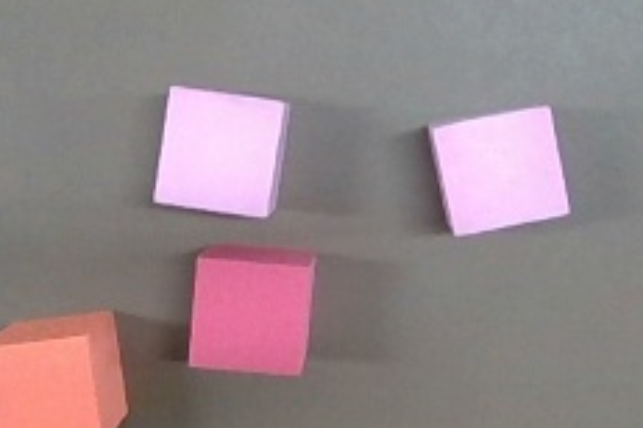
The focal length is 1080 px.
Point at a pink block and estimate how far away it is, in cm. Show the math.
Position in the image: (251, 290)
Opposite edges: (246, 372), (257, 247)
Span in the image = √((257 - 246)² + (372 - 247)²) = 125 px
True span ≈ 6.6 cm
Depth = focal length · true span / span in the image = 1080 · 6.6 / 125 = 57.0 cm
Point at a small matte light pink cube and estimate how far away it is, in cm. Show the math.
Position in the image: (499, 165)
Opposite edges: (441, 182), (562, 159)
Span in the image = √((562 - 441)² + (182 - 159)²) = 123 px
True span ≈ 6.4 cm
Depth = focal length · true span / span in the image = 1080 · 6.4 / 123 = 56.2 cm
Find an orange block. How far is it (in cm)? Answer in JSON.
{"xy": [54, 373], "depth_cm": 56.6}
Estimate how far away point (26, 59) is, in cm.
61.4
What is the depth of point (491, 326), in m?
0.635
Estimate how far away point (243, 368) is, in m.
0.573
